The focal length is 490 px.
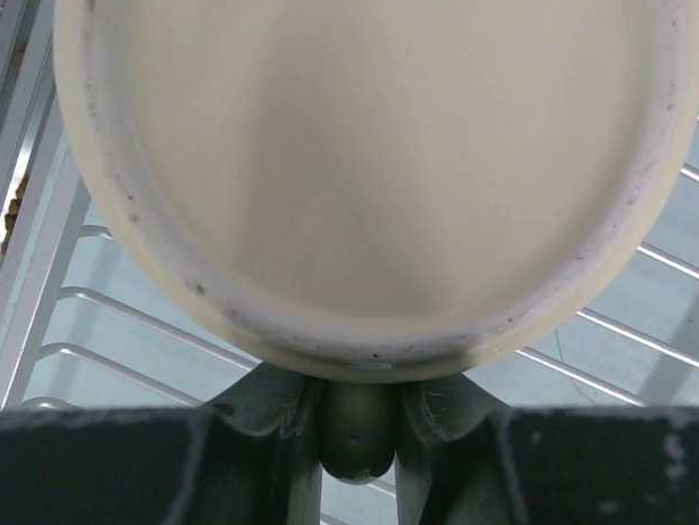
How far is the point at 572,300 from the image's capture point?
0.085m

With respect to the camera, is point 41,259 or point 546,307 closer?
point 546,307

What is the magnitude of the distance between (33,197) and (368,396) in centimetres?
22.2

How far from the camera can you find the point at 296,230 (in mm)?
90

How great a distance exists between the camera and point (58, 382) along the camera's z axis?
233 mm

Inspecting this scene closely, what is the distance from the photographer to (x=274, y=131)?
0.089 m

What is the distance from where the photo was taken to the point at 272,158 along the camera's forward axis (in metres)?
0.090

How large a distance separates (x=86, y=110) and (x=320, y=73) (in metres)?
0.041

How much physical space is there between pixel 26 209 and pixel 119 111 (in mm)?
187

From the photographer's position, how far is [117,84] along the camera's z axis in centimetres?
8.8

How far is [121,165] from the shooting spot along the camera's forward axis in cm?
8.8

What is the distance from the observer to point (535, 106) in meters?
0.087

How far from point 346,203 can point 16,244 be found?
22.0 cm

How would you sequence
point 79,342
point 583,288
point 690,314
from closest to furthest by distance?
point 583,288 → point 690,314 → point 79,342

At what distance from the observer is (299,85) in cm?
8.8

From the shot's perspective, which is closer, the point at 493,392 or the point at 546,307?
the point at 546,307

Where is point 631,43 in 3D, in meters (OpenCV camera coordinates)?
(0.051, -0.039, 0.084)

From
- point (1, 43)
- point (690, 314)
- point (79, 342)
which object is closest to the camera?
point (690, 314)

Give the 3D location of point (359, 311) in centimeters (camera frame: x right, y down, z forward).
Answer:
(0.2, 0.9, 9.0)

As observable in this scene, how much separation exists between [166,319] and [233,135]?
15.5cm

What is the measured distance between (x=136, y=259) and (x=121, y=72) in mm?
33

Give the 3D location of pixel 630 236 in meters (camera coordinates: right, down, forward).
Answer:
(0.050, -0.005, 0.084)
